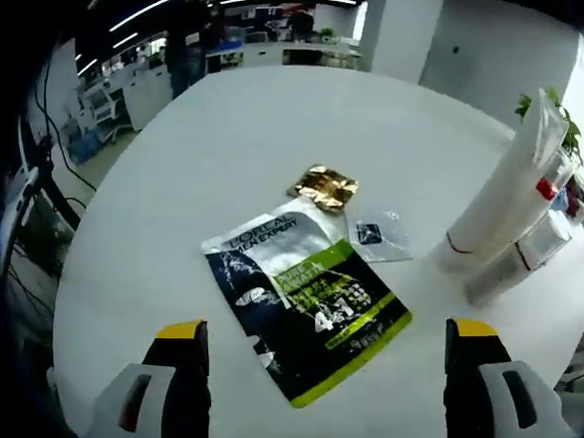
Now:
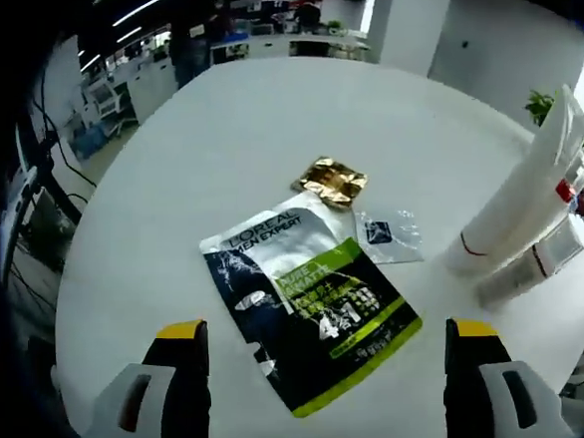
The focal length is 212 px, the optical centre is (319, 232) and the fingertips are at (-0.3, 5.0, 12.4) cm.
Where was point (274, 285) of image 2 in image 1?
[272, 282]
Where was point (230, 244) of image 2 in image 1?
[230, 245]
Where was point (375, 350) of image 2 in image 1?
[367, 342]
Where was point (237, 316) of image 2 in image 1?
[238, 311]
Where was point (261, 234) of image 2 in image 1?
[260, 236]
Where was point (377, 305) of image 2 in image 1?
[368, 300]
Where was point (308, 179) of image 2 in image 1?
[303, 185]
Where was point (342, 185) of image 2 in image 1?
[334, 190]
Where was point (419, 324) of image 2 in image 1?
[408, 318]
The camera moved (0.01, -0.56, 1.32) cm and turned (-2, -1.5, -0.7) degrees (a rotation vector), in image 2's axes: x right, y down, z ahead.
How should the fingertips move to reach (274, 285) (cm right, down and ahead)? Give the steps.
Same point in image 1: (272, 282)
Lens distortion: small
Without the rotation = (272, 282) rotated by (2, 1.5, 0.7) degrees = (278, 273)
Disparity in y = 273 - 285 = -12 px
Pixels from centre = 273 - 232 = 41 px
Depth = (focal length × move down - pixels from centre × move ahead) / disparity = (212 × (-0.56) - 41 × 1.32) / (-12) = (-118.72 - 54.12) / (-12) = -172.84 / (-12) = 14.4 cm
Right of the camera ≈ -3.2 cm
Down from the camera ≈ 3.7 cm
Offset = (right, down, depth) - fingertips = (-3.2, 3.7, 14.4) - (-0.3, 5.0, 12.4) = (-2.9, -1.3, 2.0) cm
If I closed now, would that point be between the fingertips? no
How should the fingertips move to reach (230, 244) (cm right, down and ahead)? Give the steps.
Same point in image 1: (230, 245)
Lens distortion: small
Without the rotation = (230, 245) rotated by (2, 1.5, 0.7) degrees = (236, 236)
Disparity in y = 236 - 244 = -8 px, too small to triangulate
Depth ≈ 16.8 cm
Right of the camera ≈ -7.6 cm
Down from the camera ≈ 1.0 cm
Offset = (right, down, depth) - fingertips = (-7.6, 1.0, 16.8) - (-0.3, 5.0, 12.4) = (-7.3, -4.0, 4.4) cm
If I closed now, would that point be between the fingertips? no
